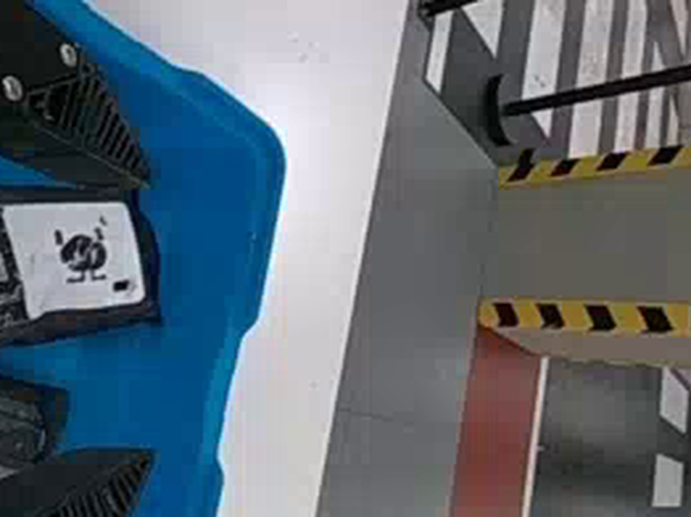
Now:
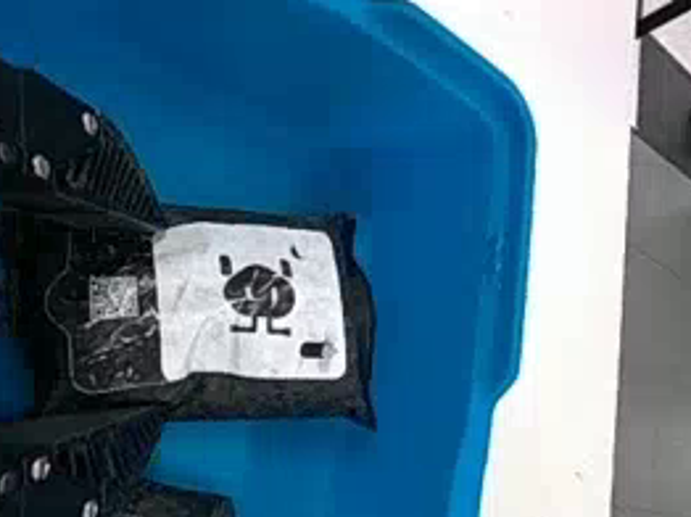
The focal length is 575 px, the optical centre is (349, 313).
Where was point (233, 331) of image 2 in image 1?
[69, 282]
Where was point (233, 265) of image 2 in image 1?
[64, 236]
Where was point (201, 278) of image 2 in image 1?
[44, 249]
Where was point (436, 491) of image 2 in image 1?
[201, 387]
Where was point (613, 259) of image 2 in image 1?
[357, 235]
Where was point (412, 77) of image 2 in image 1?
[205, 122]
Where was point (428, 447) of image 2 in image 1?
[199, 360]
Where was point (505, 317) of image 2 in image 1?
[253, 284]
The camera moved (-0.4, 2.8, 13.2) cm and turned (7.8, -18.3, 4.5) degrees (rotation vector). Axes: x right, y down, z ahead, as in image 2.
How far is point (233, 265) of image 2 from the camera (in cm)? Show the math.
Match in image 1: (64, 236)
Lens distortion: small
Without the rotation = (64, 236) rotated by (-7.8, 18.3, -4.5) degrees = (267, 332)
Parallax in y = 332 - 265 = 67 px
Pixels from centre = 332 - 313 = 19 px
Depth = (focal length × move down - pixels from centre × move ahead) / parallax = (575 × 2.8 - 19 × 13.2) / 67 = (1610 - 250.8) / 67 = 1359.2 / 67 = 20.3 cm
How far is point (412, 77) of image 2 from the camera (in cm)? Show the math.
Match in image 1: (205, 122)
Lens distortion: small
Without the rotation = (205, 122) rotated by (-7.8, 18.3, -4.5) degrees = (383, 214)
Parallax in y = 214 - 77 = 137 px
Pixels from centre = 214 - 313 = -99 px
Depth = (focal length × move down - pixels from centre × move ahead) / parallax = (575 × 2.8 - (-99) × 13.2) / 137 = (1610 - (-1306.8)) / 137 = 2916.8 / 137 = 21.3 cm
